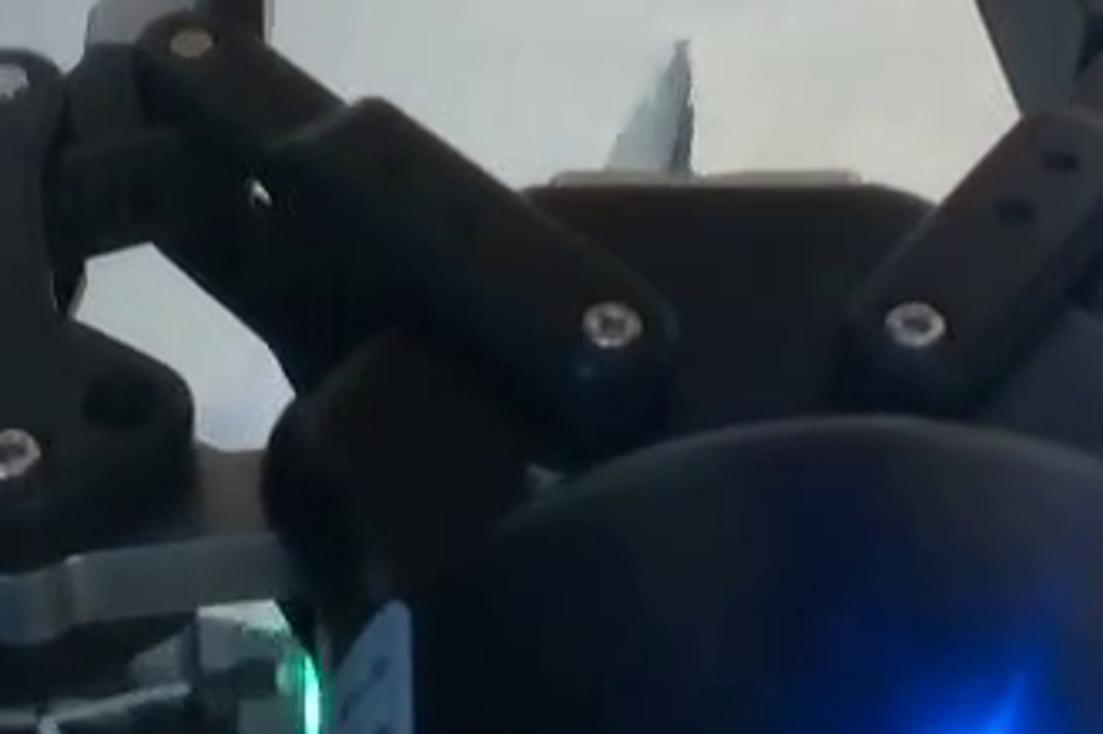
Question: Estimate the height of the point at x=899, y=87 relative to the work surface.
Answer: 0.0cm.

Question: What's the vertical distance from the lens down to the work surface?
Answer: 44.0cm.

